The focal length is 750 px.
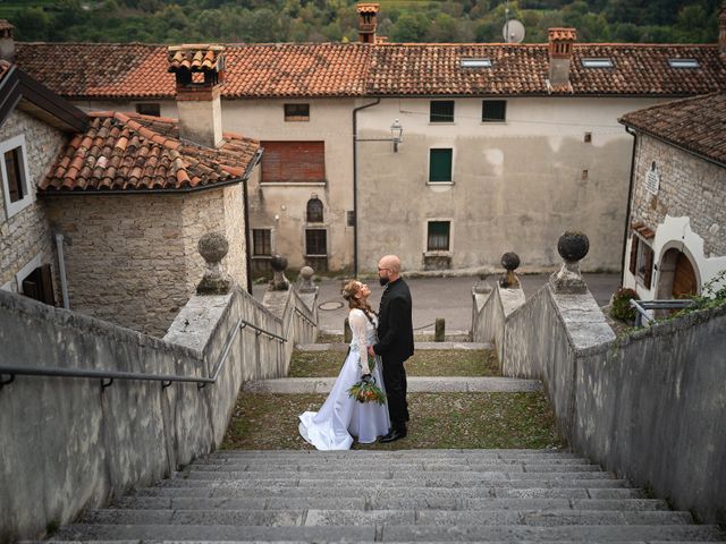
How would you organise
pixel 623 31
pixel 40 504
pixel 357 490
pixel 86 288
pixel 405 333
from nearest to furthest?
pixel 40 504 → pixel 357 490 → pixel 405 333 → pixel 86 288 → pixel 623 31

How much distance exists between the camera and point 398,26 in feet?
147

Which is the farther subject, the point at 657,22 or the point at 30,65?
the point at 657,22

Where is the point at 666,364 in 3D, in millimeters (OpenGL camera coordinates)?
(1867, -569, -4641)

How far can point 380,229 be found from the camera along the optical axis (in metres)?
25.8

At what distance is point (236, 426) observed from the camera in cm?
789

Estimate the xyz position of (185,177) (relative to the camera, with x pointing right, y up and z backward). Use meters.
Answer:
(-2.67, 1.42, -11.34)

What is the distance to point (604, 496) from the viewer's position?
4.84 meters

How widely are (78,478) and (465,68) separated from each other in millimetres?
22361

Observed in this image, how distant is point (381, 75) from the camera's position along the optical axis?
2425 centimetres

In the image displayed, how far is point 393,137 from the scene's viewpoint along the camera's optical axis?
24609mm

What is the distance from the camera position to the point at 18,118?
33.8ft

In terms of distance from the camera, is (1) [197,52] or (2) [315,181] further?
(2) [315,181]

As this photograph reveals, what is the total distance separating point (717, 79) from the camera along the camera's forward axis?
23.9 metres

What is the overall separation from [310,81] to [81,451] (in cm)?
2133

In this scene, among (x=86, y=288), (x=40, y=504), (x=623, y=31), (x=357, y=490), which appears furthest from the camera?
(x=623, y=31)

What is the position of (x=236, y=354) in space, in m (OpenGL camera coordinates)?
(-1.40, -0.91, -8.33)

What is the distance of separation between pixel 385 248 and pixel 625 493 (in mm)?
21184

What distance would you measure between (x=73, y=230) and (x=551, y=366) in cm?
745

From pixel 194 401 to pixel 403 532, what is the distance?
302 centimetres

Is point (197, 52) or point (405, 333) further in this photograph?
point (197, 52)

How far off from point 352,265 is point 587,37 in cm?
2788

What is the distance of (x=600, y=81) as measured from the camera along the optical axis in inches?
941
